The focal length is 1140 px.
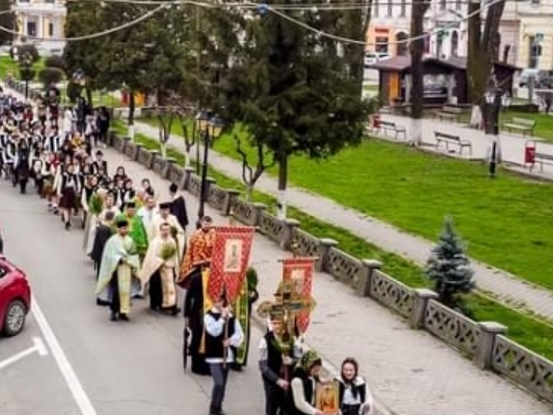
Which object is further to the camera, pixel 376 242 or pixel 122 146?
pixel 122 146

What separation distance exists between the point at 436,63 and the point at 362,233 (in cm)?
2983

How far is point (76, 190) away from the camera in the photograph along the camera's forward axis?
2500 cm

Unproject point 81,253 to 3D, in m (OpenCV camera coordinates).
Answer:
(-3.85, 0.90, 22.40)

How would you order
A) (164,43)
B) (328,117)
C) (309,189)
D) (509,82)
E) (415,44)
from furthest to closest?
(509,82)
(415,44)
(164,43)
(309,189)
(328,117)

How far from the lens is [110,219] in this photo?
752 inches

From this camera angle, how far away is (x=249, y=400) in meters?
14.0

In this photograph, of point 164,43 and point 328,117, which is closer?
point 328,117

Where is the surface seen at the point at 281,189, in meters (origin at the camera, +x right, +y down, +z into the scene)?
(0.11, -0.40, 25.01)

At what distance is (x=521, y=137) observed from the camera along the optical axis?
152 ft

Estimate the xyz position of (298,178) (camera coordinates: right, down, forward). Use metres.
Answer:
(0.65, -0.86, 33.81)

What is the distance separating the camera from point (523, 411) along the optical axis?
1381cm

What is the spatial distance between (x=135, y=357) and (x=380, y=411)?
12.3ft

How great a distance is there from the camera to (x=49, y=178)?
26770 mm

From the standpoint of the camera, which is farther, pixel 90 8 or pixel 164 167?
pixel 90 8

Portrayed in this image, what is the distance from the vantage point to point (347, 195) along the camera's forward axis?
101 ft

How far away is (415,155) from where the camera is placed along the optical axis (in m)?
40.1

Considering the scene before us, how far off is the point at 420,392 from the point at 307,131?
1005cm

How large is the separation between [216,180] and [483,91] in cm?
1319

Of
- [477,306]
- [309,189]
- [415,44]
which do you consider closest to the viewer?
[477,306]

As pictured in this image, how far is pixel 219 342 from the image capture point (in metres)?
12.9

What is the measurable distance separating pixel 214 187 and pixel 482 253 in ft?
24.7

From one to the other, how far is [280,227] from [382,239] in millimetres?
2549
